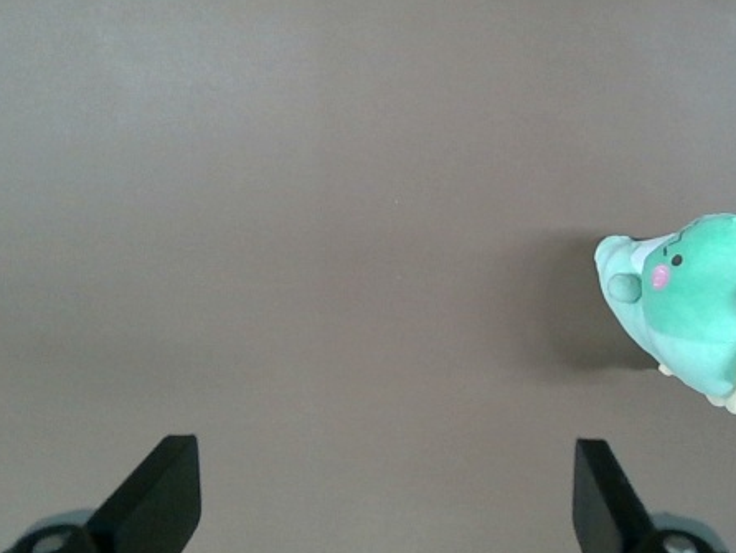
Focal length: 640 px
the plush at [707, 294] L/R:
right
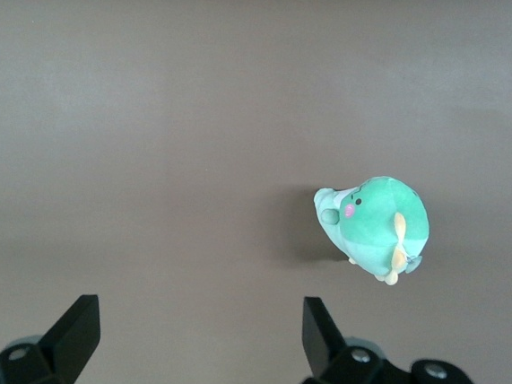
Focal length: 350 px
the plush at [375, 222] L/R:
right
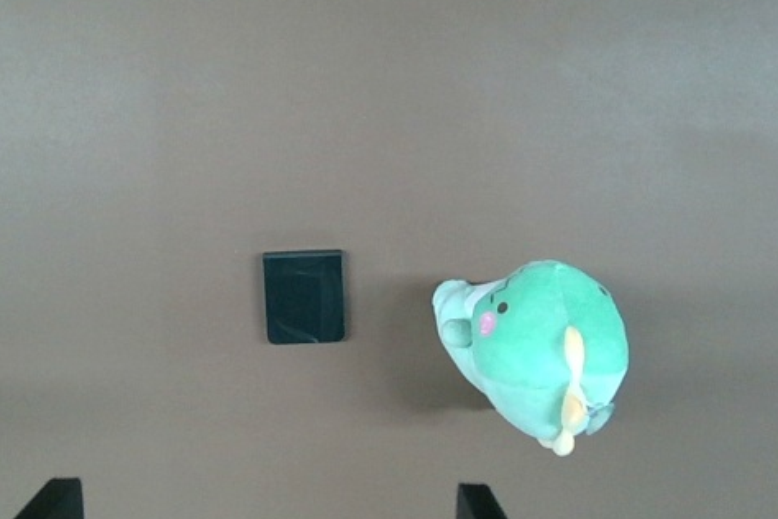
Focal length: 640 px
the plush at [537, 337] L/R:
right
